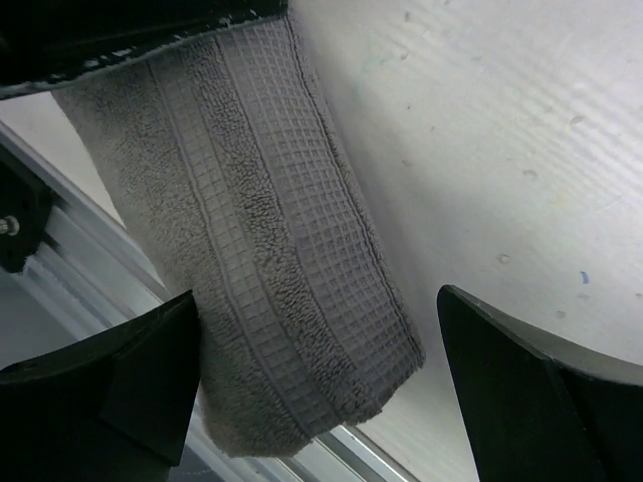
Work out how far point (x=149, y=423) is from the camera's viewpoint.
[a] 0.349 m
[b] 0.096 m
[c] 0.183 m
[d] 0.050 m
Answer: b
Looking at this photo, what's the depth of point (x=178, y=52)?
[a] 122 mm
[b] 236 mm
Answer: a
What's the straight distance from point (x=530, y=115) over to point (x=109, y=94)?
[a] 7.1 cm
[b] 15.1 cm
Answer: b
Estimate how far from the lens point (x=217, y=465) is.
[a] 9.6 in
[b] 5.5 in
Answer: a
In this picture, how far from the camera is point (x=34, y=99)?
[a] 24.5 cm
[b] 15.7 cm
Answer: a
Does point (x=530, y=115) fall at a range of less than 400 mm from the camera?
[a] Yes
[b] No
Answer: a
